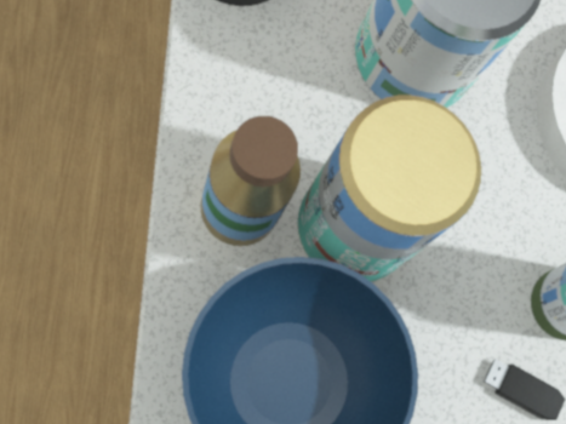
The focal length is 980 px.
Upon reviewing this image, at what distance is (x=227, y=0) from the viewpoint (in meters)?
0.571

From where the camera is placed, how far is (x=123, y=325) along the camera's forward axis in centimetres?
113.8

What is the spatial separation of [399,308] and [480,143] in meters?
0.112

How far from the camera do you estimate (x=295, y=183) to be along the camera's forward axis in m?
0.470

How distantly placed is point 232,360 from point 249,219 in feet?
0.269

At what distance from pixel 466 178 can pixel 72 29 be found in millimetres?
879

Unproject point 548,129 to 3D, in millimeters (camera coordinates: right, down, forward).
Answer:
(156, -49, 573)

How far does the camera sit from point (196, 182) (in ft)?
1.788

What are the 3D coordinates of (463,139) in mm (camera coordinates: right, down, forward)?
(82, -33, 442)

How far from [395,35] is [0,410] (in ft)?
2.490

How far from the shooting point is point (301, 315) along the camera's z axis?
52.6cm

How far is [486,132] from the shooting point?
1.901 feet

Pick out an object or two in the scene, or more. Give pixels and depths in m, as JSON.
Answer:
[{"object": "can", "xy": [447, 13], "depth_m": 0.471}, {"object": "plug", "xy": [525, 390], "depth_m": 0.534}]

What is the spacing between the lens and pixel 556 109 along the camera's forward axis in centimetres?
56.3

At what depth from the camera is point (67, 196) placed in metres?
1.166
